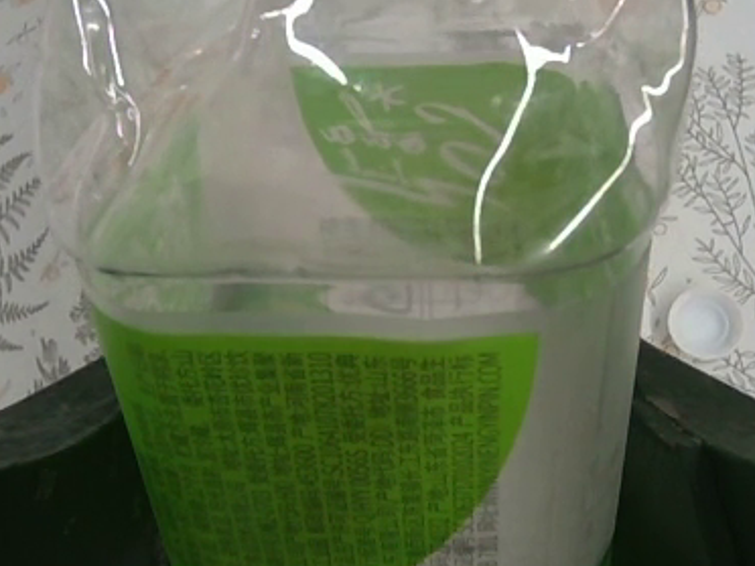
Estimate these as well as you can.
**Question:** With equal real widths, which would appear narrower in the image: the white cap near [705, 321] or the green label near [311, 465]?
A: the white cap B: the green label
**Answer:** A

**Question:** Suppose scene points in front of the lens get negative z values. Which object's z is the maximum of the two, the green label near [311, 465] or the white cap near [705, 321]?
A: the white cap B: the green label
**Answer:** B

